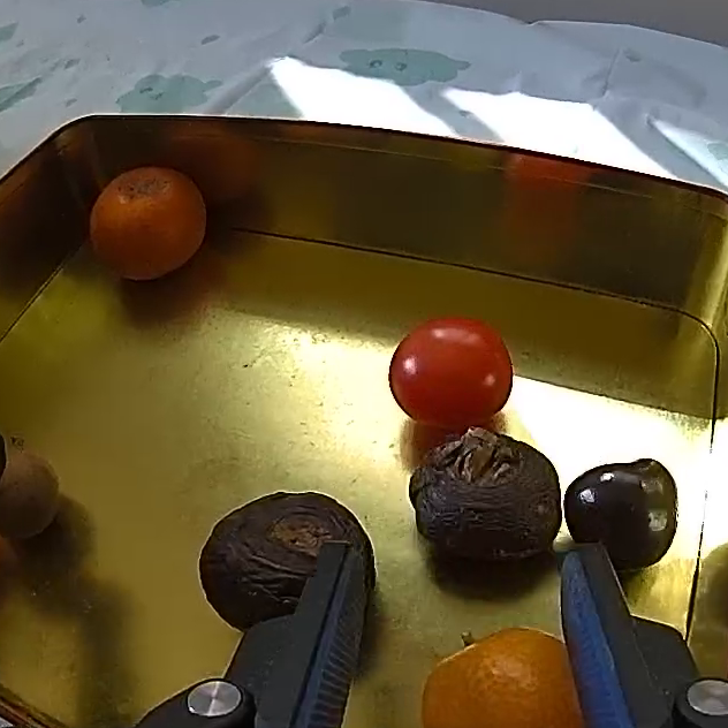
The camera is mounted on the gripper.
In this wrist-camera image, is the shallow gold-lined metal tin located at column 179, row 397 farther from the camera than the orange located at column 499, row 710 or closer to it?
farther
What should the robot do to move the orange located at column 499, row 710 to where the dried fruit located at column 486, row 492 is? Give the distances along the camera's left/right, up/down and forward/back. Give it in inches.
left: 0.0, up: 1.3 and forward: 1.6
The shallow gold-lined metal tin located at column 179, row 397: which way does the dried fruit located at column 486, row 492 have to move to get there, right or left?
left
width of the dried fruit located at column 486, row 492 less than 2.2 inches?
Yes.
To bring the orange located at column 499, row 710 over to the shallow gold-lined metal tin located at column 179, row 397, does the robot need to move it down or up in the image?
up
